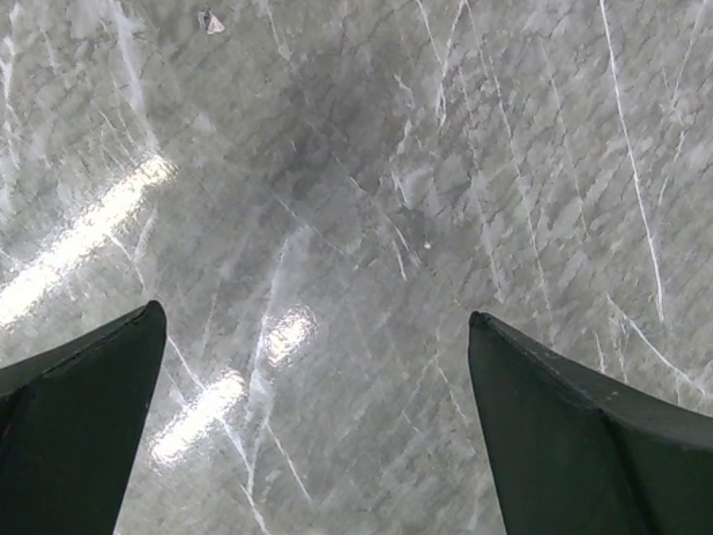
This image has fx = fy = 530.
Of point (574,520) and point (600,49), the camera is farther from point (600,49).
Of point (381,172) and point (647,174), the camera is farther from point (647,174).
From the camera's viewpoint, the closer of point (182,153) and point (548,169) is point (182,153).
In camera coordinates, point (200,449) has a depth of 29cm.
